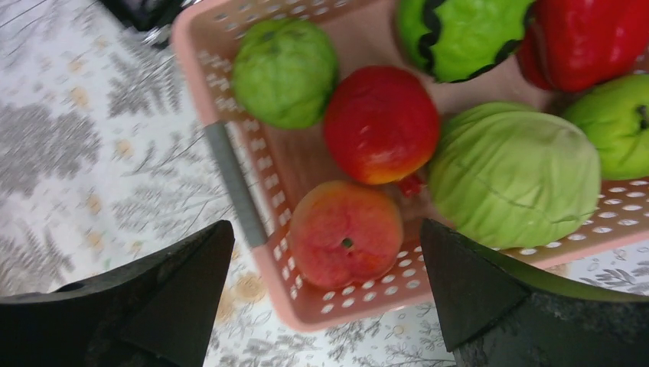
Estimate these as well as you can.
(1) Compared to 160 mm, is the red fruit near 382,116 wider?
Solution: no
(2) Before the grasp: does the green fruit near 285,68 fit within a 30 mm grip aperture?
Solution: no
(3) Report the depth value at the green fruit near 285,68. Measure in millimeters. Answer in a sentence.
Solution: The camera is 195 mm from the green fruit near 285,68.
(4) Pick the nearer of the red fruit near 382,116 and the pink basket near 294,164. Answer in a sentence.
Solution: I'd say the red fruit.
